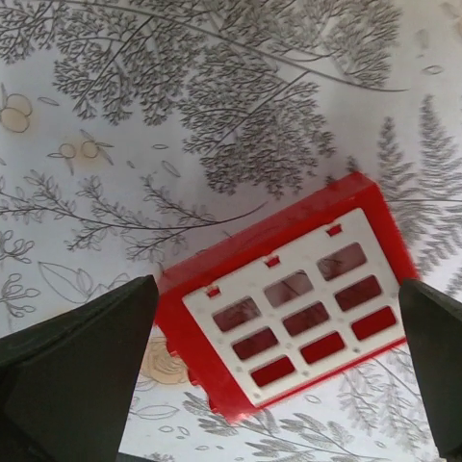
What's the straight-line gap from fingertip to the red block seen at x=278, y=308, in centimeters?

0.9 cm

